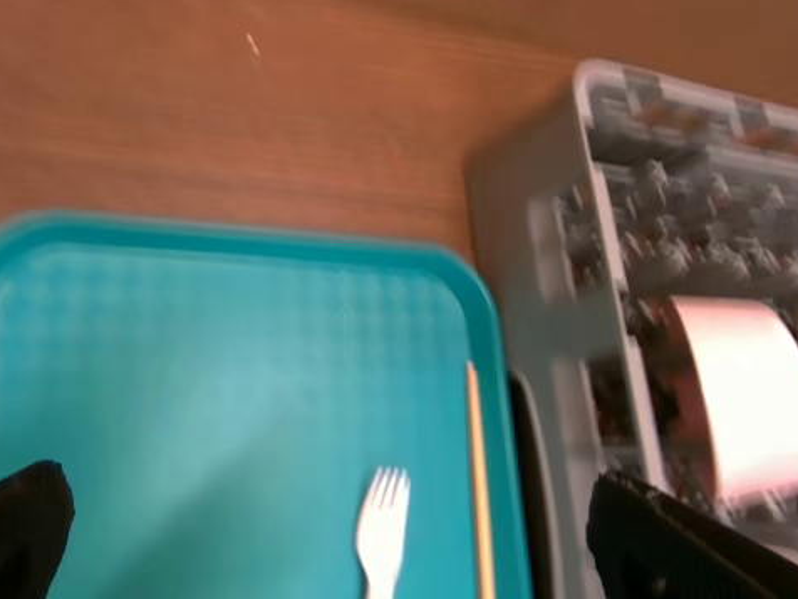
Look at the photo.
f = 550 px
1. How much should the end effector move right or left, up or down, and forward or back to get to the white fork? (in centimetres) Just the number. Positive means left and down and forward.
-3.0, +16.8, +14.9
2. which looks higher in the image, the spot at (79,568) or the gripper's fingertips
the gripper's fingertips
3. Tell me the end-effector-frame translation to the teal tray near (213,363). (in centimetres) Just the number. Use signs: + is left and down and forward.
+6.4, +9.0, +18.1
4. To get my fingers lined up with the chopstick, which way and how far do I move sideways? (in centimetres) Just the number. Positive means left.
-9.1
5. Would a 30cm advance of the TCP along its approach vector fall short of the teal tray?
no
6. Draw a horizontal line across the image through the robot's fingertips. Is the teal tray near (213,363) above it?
yes
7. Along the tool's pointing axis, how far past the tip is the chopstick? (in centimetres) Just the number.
17.2
